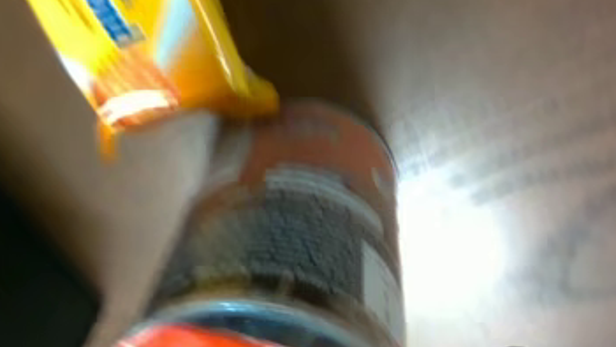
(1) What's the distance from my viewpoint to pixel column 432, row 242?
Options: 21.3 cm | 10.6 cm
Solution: 21.3 cm
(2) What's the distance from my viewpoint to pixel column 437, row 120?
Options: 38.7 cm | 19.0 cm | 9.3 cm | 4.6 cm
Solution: 19.0 cm
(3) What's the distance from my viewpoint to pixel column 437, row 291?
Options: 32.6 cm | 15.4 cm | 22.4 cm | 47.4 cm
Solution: 22.4 cm
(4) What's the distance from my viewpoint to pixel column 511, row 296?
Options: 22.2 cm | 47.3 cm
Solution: 22.2 cm
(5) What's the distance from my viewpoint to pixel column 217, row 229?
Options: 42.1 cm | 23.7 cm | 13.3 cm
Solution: 13.3 cm
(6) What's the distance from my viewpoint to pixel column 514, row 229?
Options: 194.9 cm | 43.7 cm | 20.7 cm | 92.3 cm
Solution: 20.7 cm
